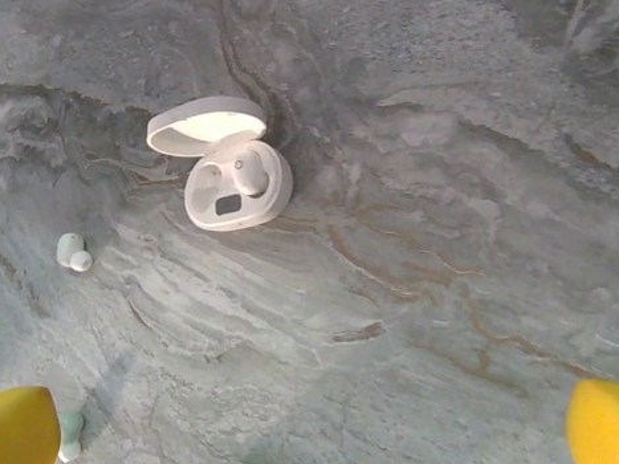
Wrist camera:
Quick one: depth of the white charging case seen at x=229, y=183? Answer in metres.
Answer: The white charging case seen at x=229, y=183 sits about 0.25 m away.
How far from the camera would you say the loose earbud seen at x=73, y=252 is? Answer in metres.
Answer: About 0.32 m from the camera.
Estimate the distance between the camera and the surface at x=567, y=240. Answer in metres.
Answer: Roughly 0.19 m.
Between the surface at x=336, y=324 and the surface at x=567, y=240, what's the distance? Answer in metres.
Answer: The distance is about 0.10 m.
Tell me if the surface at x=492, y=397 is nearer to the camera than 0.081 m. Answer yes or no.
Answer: no
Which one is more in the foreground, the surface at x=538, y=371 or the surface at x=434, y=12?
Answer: The surface at x=538, y=371.
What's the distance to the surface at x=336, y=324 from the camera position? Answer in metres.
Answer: It's 0.23 m away.
